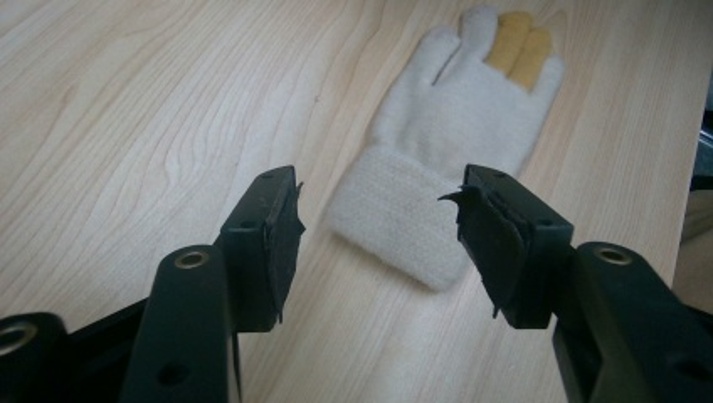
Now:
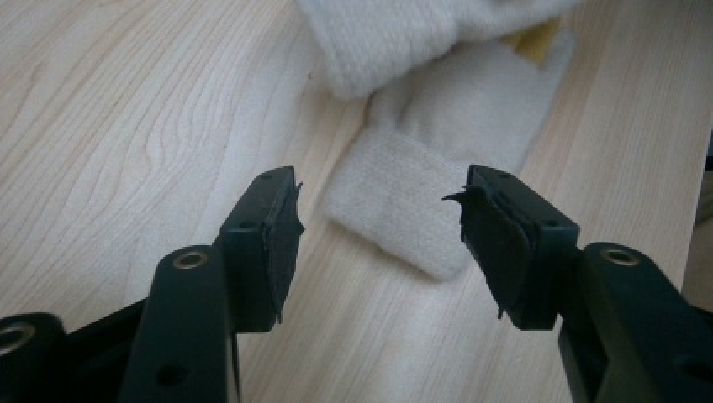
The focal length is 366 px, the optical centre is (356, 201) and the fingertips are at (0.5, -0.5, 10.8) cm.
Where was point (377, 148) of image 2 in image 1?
[378, 167]
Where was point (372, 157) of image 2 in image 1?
[373, 174]
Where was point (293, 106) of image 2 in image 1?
[300, 127]
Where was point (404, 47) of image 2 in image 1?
[403, 74]
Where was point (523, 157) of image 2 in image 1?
[515, 175]
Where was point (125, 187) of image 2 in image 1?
[144, 200]
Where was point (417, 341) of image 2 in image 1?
[415, 348]
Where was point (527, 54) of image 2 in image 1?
[518, 80]
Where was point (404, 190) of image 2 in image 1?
[402, 205]
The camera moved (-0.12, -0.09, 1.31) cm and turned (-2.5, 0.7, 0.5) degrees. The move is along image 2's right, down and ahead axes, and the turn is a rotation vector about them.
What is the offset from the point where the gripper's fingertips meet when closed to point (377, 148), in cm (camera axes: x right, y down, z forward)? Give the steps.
Same point in image 1: (378, 167)
Lens distortion: small
Without the rotation = (378, 167) rotated by (2.5, -0.7, -0.5) degrees = (373, 151)
Parallax in x = 373 − 377 = -4 px, too small to triangulate
Depth by eye ≈ 17.8 cm
Right of the camera = (x − centre x) × depth / focal length = (377 − 356) × 17.8 / 366 = 1.0 cm
Down from the camera = (y − centre y) × depth / focal length = (148 − 201) × 17.8 / 366 = -2.6 cm
From the fingertips = (right, down, depth) − fingertips = (1.0, -2.6, 17.8) − (0.5, -0.5, 10.8) = (0.5, -2.1, 7.0) cm
If I closed now, would that point be between the fingertips? no
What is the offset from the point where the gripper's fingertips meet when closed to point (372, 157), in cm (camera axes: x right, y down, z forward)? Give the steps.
Same point in image 1: (373, 174)
Lens distortion: small
Without the rotation = (373, 174) rotated by (2.5, -0.7, -0.5) degrees = (368, 158)
Parallax in x = 368 − 372 = -4 px, too small to triangulate
Depth by eye ≈ 17.7 cm
Right of the camera = (x − centre x) × depth / focal length = (372 − 356) × 17.7 / 366 = 0.8 cm
Down from the camera = (y − centre y) × depth / focal length = (157 − 201) × 17.7 / 366 = -2.1 cm
From the fingertips = (right, down, depth) − fingertips = (0.8, -2.1, 17.7) − (0.5, -0.5, 10.8) = (0.3, -1.6, 6.9) cm
If I closed now, would that point be between the fingertips? no
